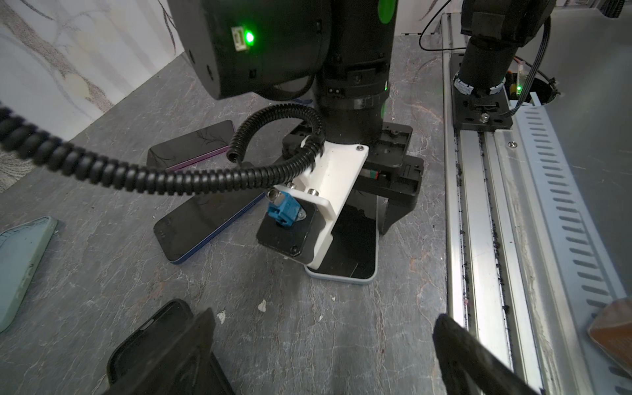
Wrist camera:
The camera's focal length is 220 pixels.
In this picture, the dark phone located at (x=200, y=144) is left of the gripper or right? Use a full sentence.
To bring the tool in line with the dark phone located at (x=200, y=144), nudge it left.
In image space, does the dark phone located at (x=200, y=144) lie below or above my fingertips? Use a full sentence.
The dark phone located at (x=200, y=144) appears above the fingertips in the photo.
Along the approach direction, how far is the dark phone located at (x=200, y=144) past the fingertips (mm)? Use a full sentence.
The forward distance from the fingertips along the gripper's pointing direction to the dark phone located at (x=200, y=144) is 305 mm.
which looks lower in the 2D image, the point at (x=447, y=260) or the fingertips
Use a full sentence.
In the 2D image, the fingertips appear lower than the point at (x=447, y=260).
